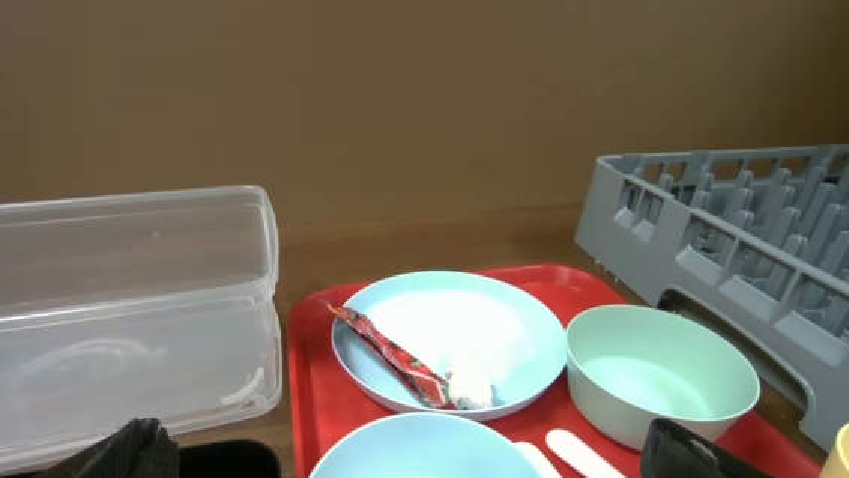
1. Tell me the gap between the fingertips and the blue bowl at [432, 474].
about 7.3 inches
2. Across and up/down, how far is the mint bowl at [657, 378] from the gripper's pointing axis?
7.4 inches right, 6.3 inches down
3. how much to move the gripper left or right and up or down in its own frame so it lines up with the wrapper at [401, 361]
0.2 inches left, 5.9 inches down
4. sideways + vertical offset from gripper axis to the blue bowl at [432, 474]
0.5 inches right, 5.6 inches down
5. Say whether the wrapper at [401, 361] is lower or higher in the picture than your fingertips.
higher
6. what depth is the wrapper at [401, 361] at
about 14.4 inches
